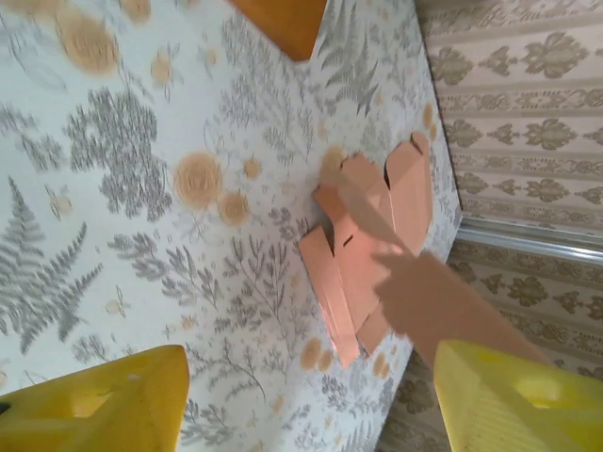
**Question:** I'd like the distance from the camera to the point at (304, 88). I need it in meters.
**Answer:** about 0.348 meters

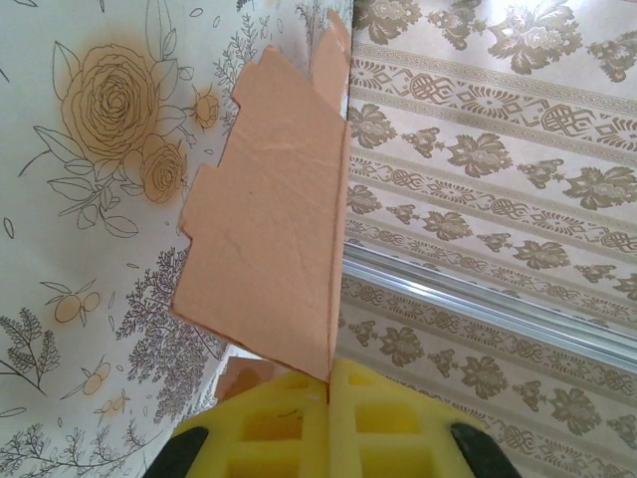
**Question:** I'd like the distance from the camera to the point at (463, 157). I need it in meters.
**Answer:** about 0.457 meters

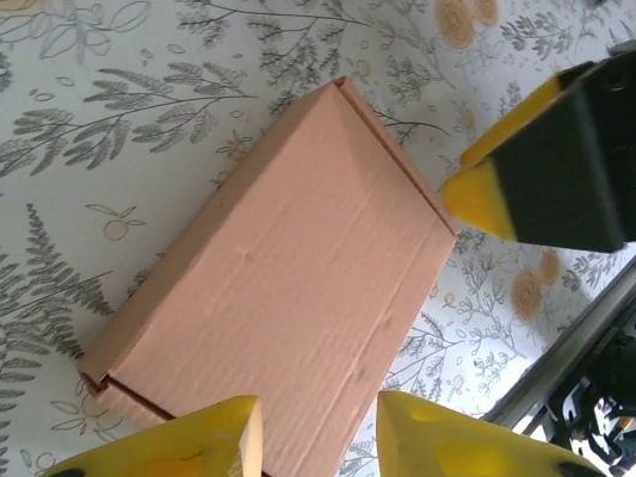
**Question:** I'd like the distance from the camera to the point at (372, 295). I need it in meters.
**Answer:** about 0.202 meters

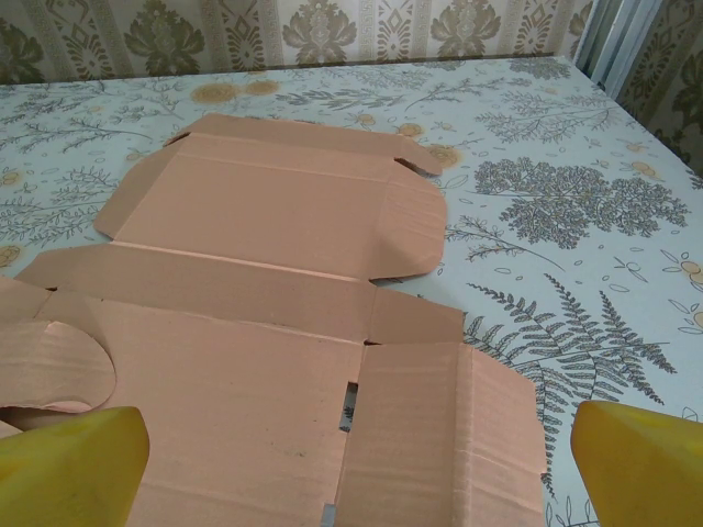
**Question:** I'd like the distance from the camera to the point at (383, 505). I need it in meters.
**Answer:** about 0.139 meters

